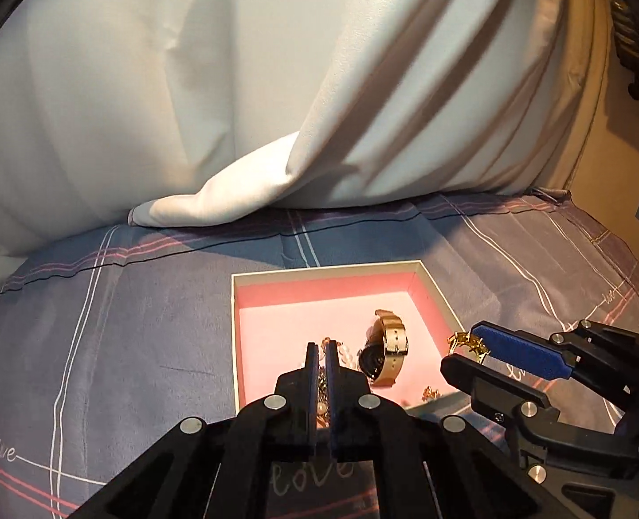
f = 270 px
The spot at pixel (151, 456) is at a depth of 4.6cm.
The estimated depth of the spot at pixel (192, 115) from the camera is 29.7cm.
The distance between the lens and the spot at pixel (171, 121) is 28.5cm.
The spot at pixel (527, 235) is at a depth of 42.7cm.
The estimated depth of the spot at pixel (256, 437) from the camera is 5.9cm.
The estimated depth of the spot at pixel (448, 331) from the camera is 23.6cm.
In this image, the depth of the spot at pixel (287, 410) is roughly 7.3cm.
